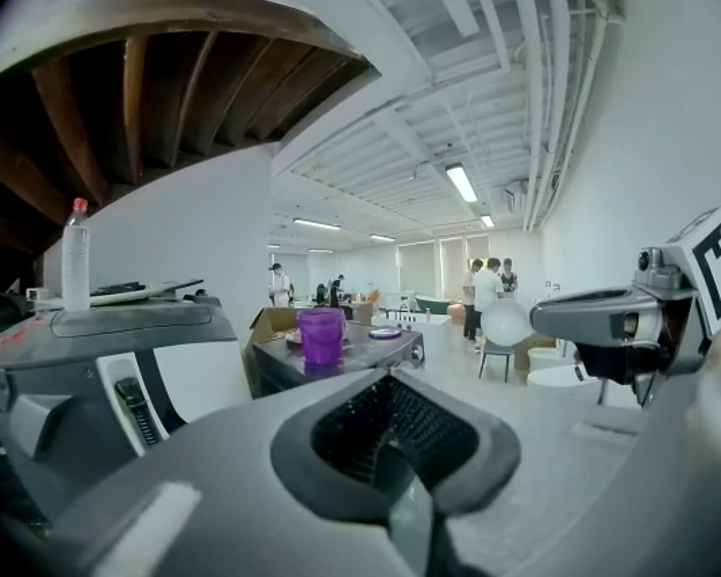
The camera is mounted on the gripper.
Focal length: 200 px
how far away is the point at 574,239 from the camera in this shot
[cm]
about 172 cm

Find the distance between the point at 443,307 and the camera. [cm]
about 466 cm

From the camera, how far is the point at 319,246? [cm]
about 485 cm

